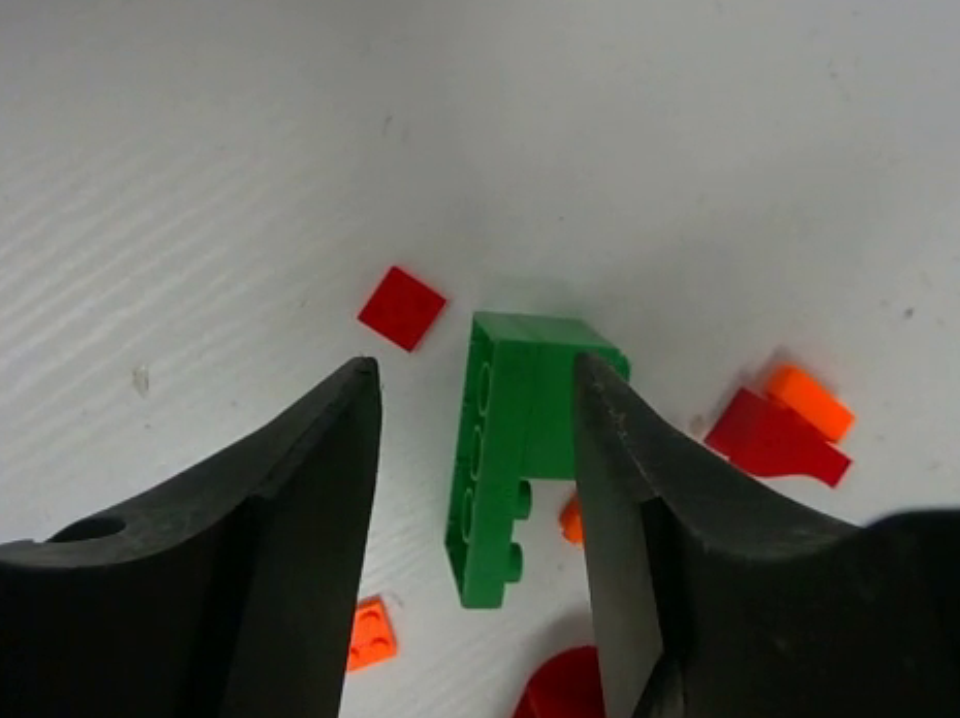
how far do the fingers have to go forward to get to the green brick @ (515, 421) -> 0.01 metres ahead.
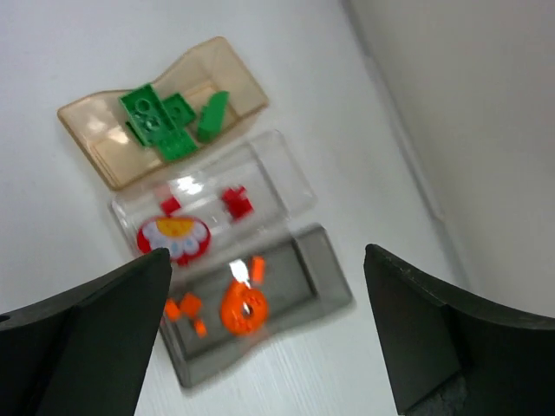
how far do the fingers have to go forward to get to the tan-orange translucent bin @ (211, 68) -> 0.26 metres ahead.
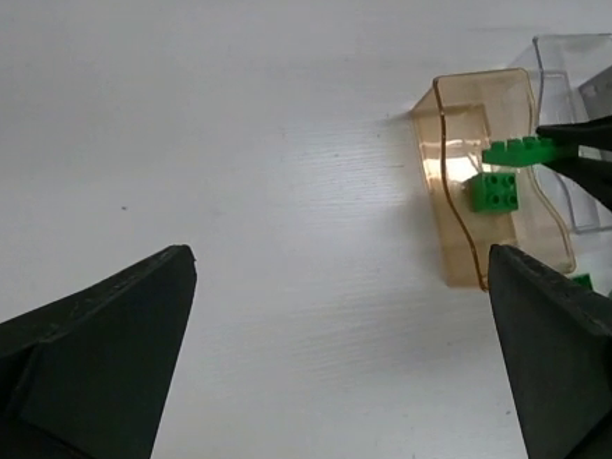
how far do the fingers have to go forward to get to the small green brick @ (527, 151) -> 0.16 metres ahead.
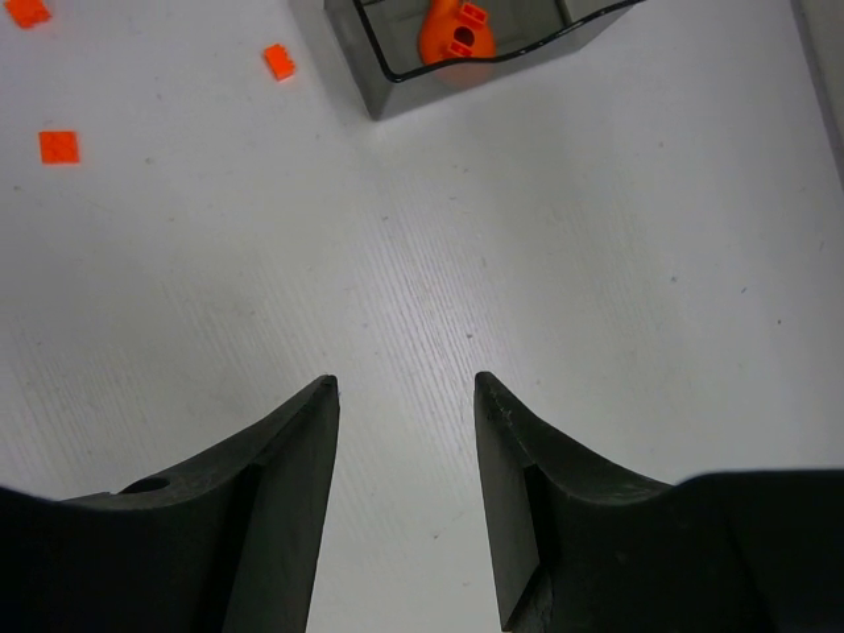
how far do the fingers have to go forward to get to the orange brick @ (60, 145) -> 0.16 metres ahead.
